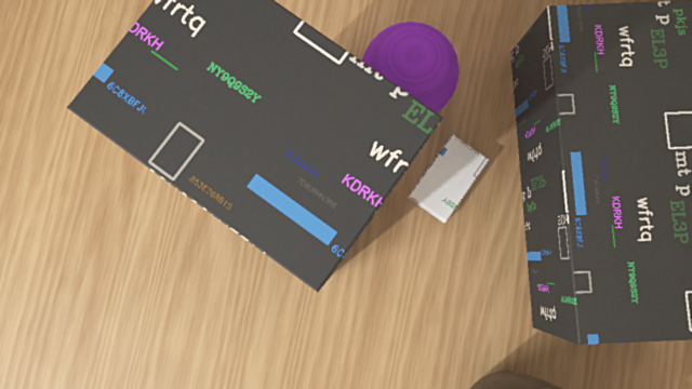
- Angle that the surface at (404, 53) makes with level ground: 11 degrees
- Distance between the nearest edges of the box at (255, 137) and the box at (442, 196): 11 mm
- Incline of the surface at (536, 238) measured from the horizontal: 90 degrees
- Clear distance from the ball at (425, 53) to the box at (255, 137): 32 mm
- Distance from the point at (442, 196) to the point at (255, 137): 211 mm
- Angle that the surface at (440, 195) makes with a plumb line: 90 degrees
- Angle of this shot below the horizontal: 83 degrees
